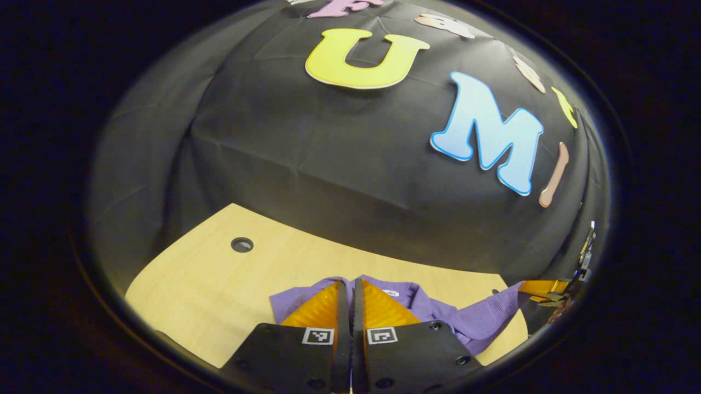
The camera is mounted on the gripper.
What's the camera depth reading for the point at column 361, row 140 (cm)? A rough figure will do.

41

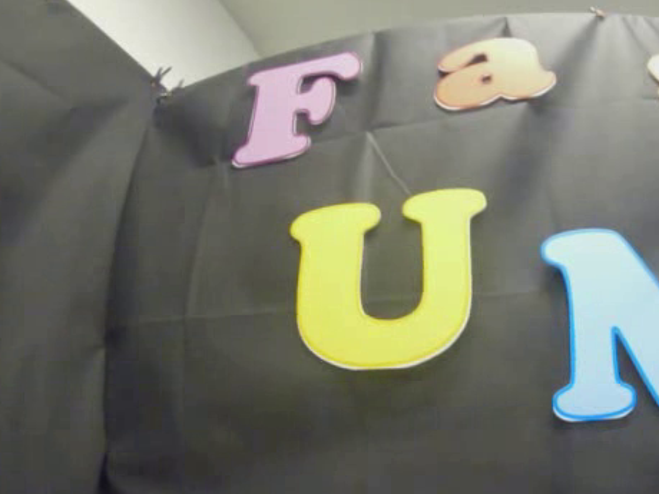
What's the camera depth reading for the point at column 563, row 368 (cm)? A rough figure will do.

59

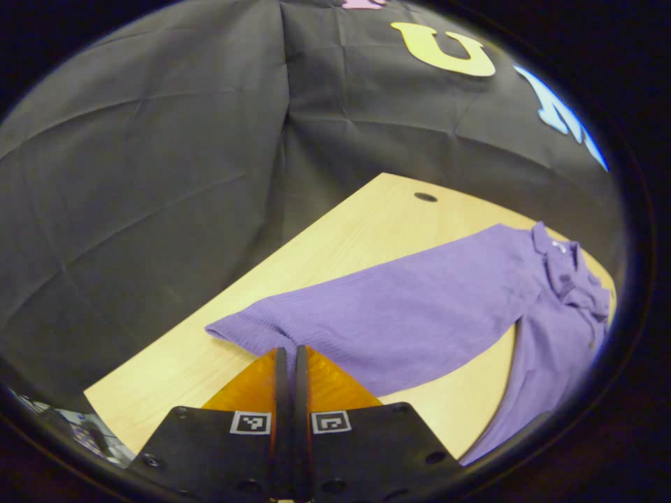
What's the camera depth reading for the point at column 333, row 387 (cm)? A rough figure will do.

9

